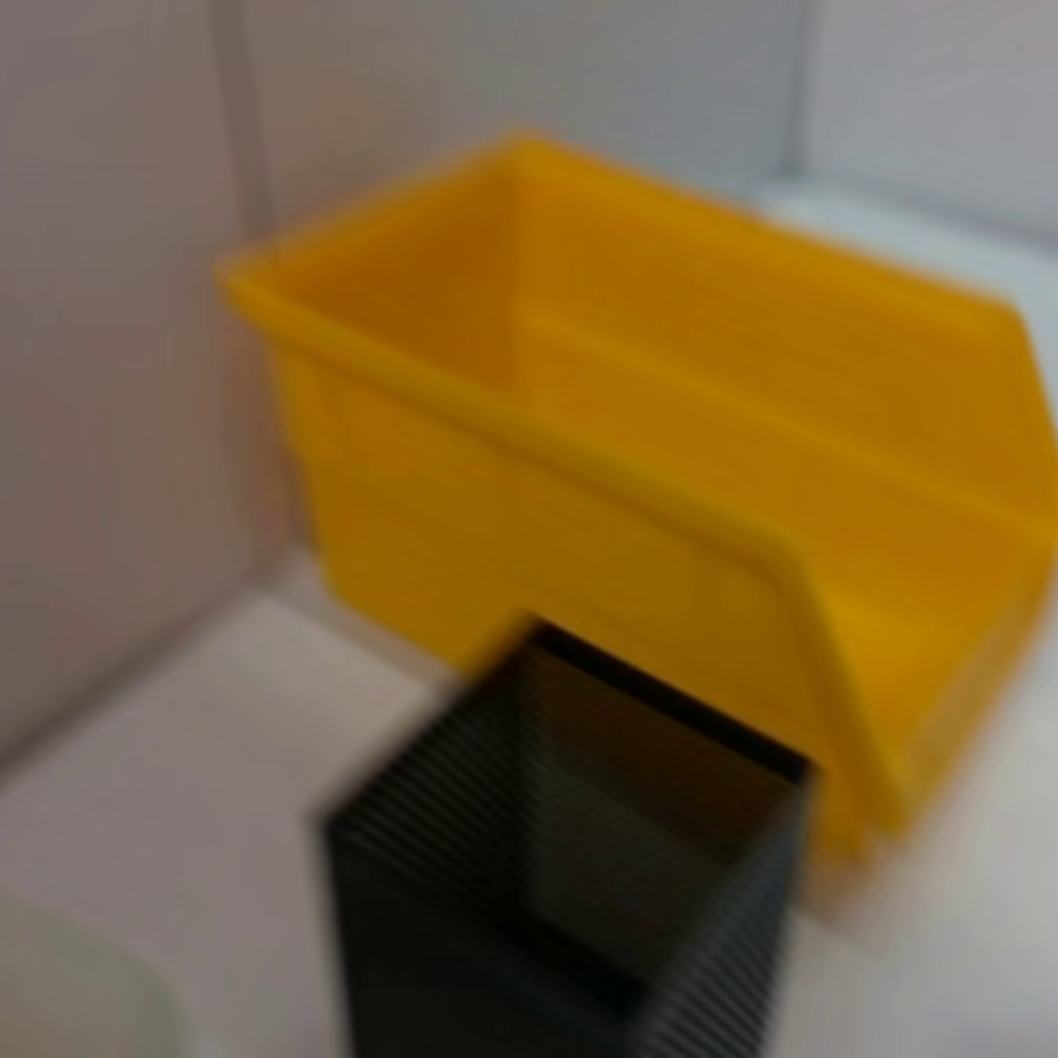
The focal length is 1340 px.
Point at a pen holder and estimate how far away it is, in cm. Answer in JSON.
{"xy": [571, 882], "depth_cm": 32.8}
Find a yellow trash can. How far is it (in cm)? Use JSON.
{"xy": [660, 441], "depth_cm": 48.3}
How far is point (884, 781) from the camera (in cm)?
33.0
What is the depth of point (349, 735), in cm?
41.0
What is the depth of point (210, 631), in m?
0.44
